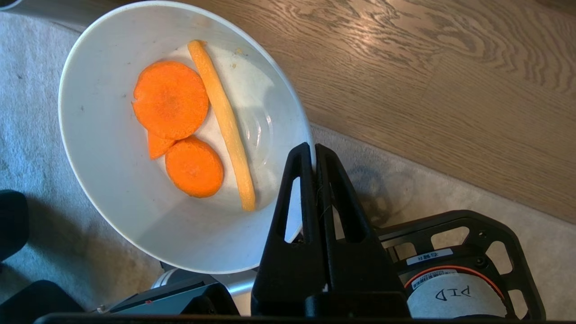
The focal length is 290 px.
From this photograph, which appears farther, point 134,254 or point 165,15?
point 134,254

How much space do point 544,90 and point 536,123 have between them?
8.0 cm

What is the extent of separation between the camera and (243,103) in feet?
0.512

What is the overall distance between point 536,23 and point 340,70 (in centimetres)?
43.6

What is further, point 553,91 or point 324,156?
point 553,91

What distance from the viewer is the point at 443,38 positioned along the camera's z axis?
0.669 metres

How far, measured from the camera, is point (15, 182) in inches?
38.58

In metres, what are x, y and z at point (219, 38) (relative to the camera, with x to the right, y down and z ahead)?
(-0.034, -0.059, 0.137)

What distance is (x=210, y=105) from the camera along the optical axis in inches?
6.27

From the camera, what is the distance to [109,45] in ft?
0.413

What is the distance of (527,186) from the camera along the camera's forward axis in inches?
29.48

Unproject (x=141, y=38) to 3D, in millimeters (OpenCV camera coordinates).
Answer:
(-68, -57, 130)

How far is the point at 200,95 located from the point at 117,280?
116.7 centimetres

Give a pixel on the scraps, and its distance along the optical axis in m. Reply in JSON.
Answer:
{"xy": [173, 101], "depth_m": 0.155}

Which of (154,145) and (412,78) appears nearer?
(154,145)

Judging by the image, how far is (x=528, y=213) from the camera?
0.769m

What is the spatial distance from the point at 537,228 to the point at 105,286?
4.670 ft

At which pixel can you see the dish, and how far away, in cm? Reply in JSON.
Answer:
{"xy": [112, 189], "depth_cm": 15.1}

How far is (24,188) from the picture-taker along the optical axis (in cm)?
98.2
